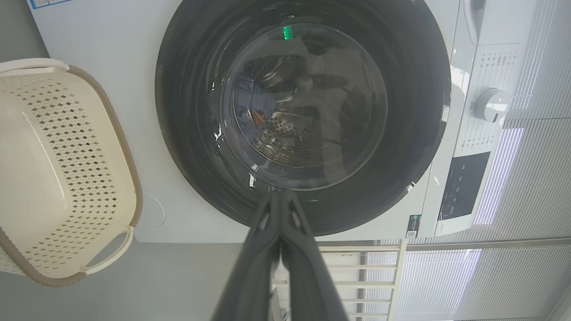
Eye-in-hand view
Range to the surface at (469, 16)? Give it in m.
0.303 m
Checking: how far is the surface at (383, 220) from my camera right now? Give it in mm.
487 mm
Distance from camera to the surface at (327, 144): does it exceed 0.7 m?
no
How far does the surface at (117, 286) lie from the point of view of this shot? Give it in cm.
53.9 cm
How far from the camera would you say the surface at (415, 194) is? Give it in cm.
45.3 cm
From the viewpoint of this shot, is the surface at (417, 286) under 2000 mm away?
yes
